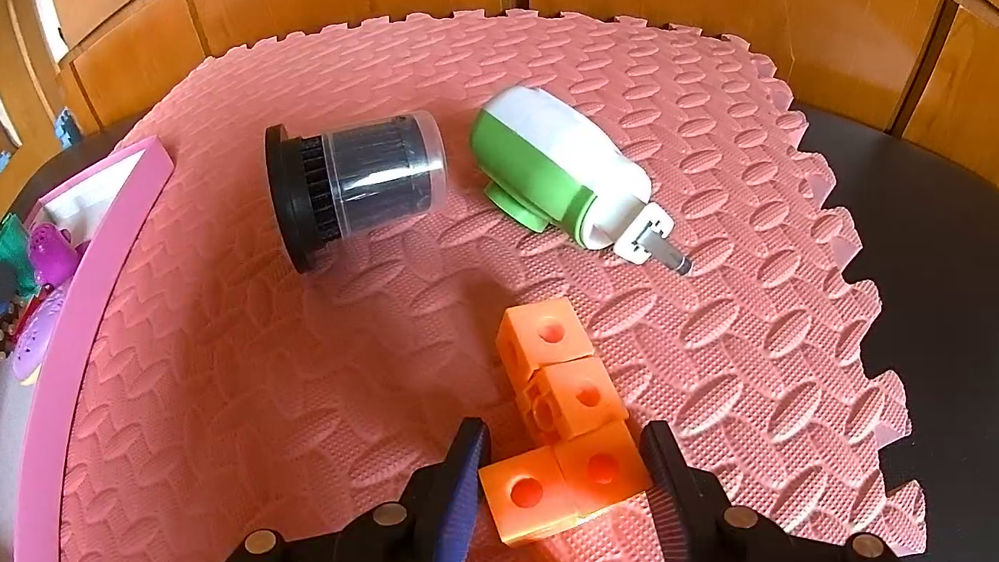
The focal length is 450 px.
The physical width of the orange block seen at (539, 334) comes out to 2.6 centimetres.
In the real scene, the green-white toy seen at (556, 168) and the orange block seen at (539, 334) are separated by 5.0 centimetres, point to point.
